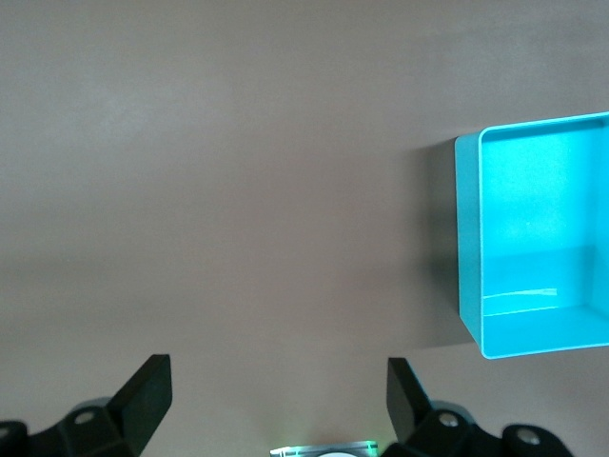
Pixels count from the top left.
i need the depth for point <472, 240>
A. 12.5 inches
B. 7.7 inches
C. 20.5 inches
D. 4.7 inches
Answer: C
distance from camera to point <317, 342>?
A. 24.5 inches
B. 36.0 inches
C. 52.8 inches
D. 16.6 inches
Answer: A
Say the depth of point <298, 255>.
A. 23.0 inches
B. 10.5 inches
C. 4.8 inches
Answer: A
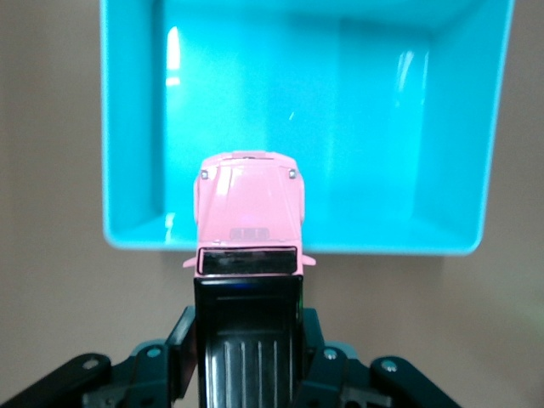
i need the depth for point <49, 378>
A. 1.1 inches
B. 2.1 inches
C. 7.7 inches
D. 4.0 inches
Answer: D
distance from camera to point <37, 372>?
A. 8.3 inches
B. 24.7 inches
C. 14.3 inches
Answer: C
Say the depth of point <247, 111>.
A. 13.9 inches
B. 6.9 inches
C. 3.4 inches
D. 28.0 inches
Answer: A
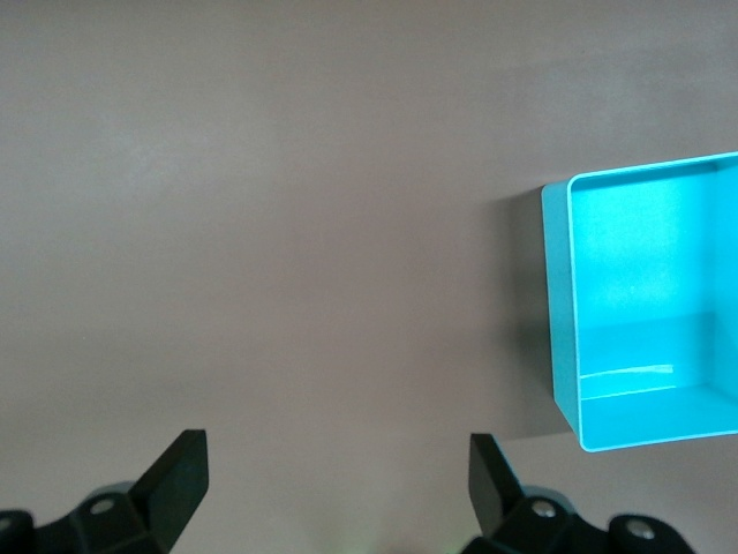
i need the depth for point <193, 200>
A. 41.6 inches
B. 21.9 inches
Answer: B
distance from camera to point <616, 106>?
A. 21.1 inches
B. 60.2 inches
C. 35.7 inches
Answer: A
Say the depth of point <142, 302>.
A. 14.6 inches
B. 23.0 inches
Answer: B
